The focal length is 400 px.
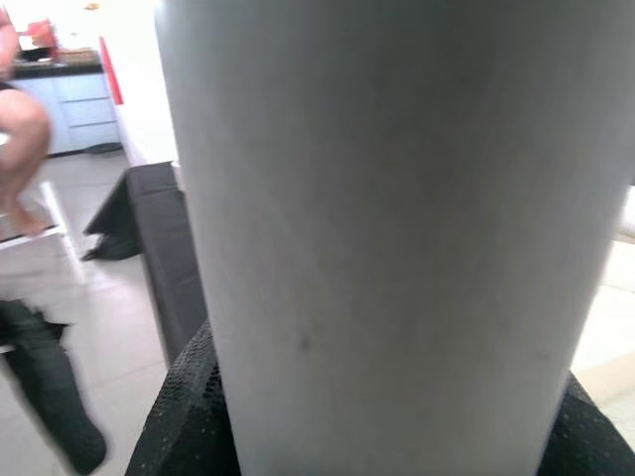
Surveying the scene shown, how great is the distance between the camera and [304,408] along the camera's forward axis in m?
0.060

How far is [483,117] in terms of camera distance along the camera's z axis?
49 millimetres

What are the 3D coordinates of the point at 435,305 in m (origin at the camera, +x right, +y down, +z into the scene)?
(0.016, 0.010, 0.053)

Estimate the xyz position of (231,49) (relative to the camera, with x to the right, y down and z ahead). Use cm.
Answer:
(-1.1, -2.4, 5.2)

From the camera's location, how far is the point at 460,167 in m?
0.049

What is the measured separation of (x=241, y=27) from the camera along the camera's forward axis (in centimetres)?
5.0

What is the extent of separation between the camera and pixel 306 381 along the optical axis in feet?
0.192

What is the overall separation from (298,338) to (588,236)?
42mm

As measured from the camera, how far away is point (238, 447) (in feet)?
0.208

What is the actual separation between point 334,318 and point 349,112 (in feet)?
0.089

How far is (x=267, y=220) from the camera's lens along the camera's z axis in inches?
2.15

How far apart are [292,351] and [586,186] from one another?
4.5 centimetres

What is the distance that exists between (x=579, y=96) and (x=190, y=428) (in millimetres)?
70

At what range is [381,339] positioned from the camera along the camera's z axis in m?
0.055

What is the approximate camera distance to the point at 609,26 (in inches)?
1.89

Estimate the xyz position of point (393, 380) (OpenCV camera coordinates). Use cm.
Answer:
(1.1, 2.1, 5.7)

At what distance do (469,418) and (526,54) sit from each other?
5.0 centimetres
